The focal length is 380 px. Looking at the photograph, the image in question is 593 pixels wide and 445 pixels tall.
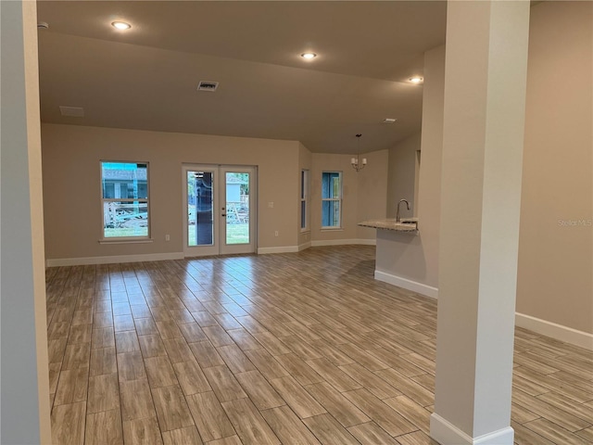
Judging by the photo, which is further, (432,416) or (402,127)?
(402,127)

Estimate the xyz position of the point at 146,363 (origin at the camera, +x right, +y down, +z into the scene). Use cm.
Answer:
(-117, 110, 297)

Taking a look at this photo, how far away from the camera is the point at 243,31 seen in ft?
13.0

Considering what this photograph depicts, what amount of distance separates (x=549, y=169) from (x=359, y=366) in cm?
249

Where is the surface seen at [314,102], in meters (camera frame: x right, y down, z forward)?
(0.32, -2.10, 6.70)

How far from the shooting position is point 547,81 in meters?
3.48

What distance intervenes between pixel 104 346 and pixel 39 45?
350cm

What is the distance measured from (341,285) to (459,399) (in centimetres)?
377

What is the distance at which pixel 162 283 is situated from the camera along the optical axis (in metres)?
5.64

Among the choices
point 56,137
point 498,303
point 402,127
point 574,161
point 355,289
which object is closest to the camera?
point 498,303

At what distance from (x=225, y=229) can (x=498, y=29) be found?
712 cm

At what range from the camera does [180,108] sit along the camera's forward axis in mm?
6488

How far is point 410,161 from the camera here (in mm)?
8891

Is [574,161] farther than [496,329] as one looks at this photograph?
Yes

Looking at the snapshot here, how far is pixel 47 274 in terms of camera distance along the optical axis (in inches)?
243

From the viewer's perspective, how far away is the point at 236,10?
11.5ft

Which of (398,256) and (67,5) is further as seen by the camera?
(398,256)

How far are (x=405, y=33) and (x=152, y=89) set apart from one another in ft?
12.3

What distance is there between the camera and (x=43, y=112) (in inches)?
242

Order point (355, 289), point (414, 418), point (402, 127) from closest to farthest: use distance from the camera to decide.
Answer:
1. point (414, 418)
2. point (355, 289)
3. point (402, 127)

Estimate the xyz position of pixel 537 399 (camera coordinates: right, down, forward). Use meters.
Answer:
(1.56, 1.14, 2.47)

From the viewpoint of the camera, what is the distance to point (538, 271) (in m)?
3.61

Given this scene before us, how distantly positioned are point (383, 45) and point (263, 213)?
15.6 feet
